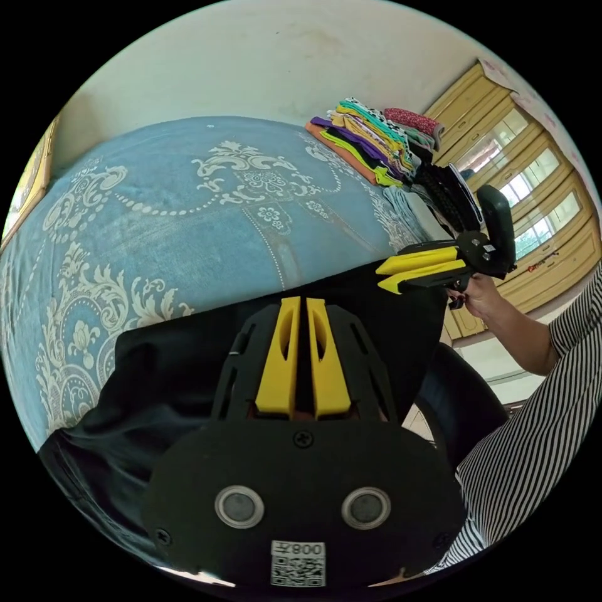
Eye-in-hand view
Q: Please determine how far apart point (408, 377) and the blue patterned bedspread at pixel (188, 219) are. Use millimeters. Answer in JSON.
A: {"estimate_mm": 610}
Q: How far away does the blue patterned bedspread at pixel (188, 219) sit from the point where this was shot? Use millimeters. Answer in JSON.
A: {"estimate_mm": 297}
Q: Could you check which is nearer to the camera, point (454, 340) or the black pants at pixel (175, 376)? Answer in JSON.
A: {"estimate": "black pants at pixel (175, 376)"}
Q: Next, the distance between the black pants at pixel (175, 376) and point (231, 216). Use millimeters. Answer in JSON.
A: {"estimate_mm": 333}
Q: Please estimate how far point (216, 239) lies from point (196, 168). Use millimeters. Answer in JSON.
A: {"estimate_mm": 289}
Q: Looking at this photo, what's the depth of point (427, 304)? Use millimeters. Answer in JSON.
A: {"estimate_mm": 514}
